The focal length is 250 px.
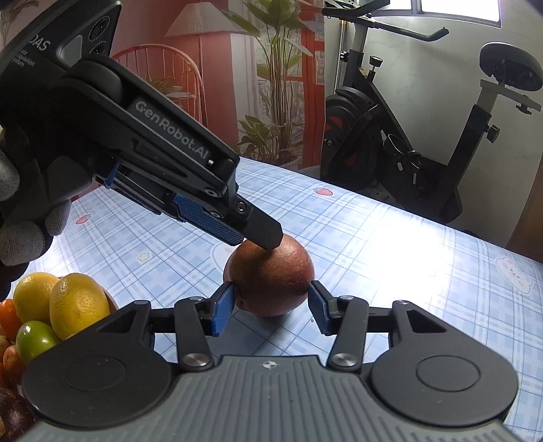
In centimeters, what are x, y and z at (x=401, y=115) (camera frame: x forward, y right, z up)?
(102.0, 63.9, 52.6)

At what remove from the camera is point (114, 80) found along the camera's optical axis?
6.6 cm

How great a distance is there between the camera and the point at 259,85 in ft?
2.726

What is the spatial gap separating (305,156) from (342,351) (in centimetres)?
107.7

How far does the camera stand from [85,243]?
0.895 ft

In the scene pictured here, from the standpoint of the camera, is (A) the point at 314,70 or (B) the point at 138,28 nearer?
(B) the point at 138,28

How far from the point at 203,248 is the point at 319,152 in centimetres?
96.2

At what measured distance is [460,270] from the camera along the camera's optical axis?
0.681 feet

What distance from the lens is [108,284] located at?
0.219m

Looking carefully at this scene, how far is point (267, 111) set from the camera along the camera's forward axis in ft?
2.947

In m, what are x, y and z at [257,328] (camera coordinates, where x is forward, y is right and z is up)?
(0.182, -0.008, -0.079)

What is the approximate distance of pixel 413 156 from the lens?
613 millimetres

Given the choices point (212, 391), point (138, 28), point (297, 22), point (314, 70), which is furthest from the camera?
point (314, 70)

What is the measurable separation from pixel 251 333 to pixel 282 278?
73 mm

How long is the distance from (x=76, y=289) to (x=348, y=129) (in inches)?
43.56

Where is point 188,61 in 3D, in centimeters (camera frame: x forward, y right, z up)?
(68.0, -26.3, 53.7)

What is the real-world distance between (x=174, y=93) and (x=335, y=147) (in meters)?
0.748

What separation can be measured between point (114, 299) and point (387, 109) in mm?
990

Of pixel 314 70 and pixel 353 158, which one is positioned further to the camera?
pixel 353 158

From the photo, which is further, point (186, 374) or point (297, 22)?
point (297, 22)

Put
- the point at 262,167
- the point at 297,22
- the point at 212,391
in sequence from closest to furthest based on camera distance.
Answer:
1. the point at 212,391
2. the point at 262,167
3. the point at 297,22

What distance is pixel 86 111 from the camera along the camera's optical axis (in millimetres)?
69

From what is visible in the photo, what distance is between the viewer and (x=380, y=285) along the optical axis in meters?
0.208
